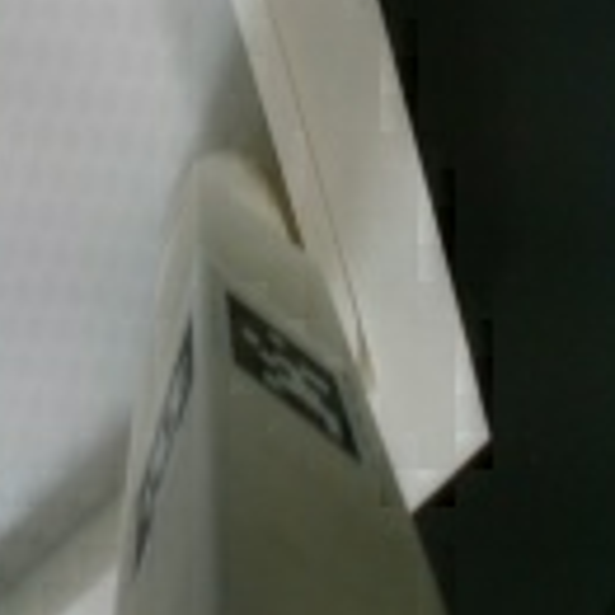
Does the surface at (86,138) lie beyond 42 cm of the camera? No.
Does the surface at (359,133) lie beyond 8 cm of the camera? Yes.
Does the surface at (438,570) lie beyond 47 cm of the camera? No.
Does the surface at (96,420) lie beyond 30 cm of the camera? No.
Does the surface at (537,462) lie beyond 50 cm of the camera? No.
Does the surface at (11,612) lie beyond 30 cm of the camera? No.
